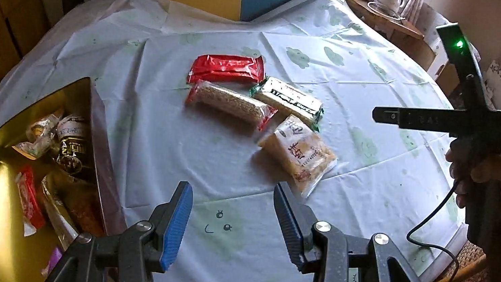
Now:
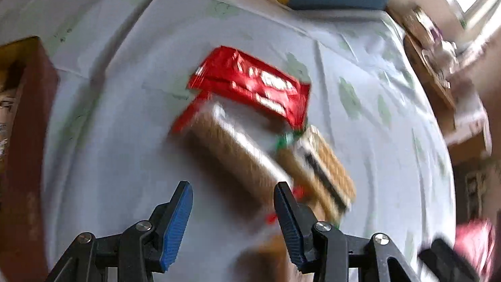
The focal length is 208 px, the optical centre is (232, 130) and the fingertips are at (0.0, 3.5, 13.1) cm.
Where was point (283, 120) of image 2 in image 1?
[250, 79]
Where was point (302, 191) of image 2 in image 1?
[276, 111]
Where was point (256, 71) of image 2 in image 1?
[223, 61]
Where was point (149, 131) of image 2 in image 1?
[172, 109]
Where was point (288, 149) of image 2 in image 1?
[258, 91]
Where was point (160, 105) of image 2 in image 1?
[174, 96]
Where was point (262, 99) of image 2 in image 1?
[233, 73]
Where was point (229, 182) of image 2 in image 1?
[229, 119]
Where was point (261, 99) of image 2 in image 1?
[232, 73]
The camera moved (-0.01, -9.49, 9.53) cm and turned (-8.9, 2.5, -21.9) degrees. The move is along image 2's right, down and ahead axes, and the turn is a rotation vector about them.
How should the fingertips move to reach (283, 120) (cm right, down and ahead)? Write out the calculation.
In image 1: (250, 79)
Lens distortion: small
Corrected for the turn = (250, 79) rotated by (8.9, -2.5, 21.9) degrees = (267, 54)
Disparity in y = 54 - 120 = -66 px
Pixels from centre = 54 - 130 = -76 px
Depth = (focal length * move down - pixels from centre * move ahead) / disparity = (208 * (-9.49) - (-76) * 9.53) / (-66) = (-1973.92 - (-724.28)) / (-66) = -1249.64 / (-66) = 18.9 cm
Right of the camera ≈ 4.8 cm
Down from the camera ≈ -0.9 cm
Offset = (right, down, depth) - fingertips = (4.8, -0.9, 18.9) - (0.0, 3.5, 13.1) = (4.8, -4.4, 5.8) cm
If I closed now, would that point be between the fingertips? no
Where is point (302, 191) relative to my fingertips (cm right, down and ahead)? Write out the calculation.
In image 1: (276, 111)
Lens distortion: small
Corrected for the turn = (276, 111) rotated by (8.9, -2.5, 21.9) degrees = (278, 95)
Disparity in y = 95 - 191 = -96 px
Pixels from centre = 95 - 130 = -35 px
Depth = (focal length * move down - pixels from centre * move ahead) / disparity = (208 * (-9.49) - (-35) * 9.53) / (-96) = (-1973.92 - (-333.55)) / (-96) = -1640.37 / (-96) = 17.1 cm
Right of the camera ≈ 6.2 cm
Down from the camera ≈ 5.4 cm
Offset = (right, down, depth) - fingertips = (6.2, 5.4, 17.1) - (0.0, 3.5, 13.1) = (6.2, 1.9, 4.0) cm
If I closed now, would that point be between the fingertips? no
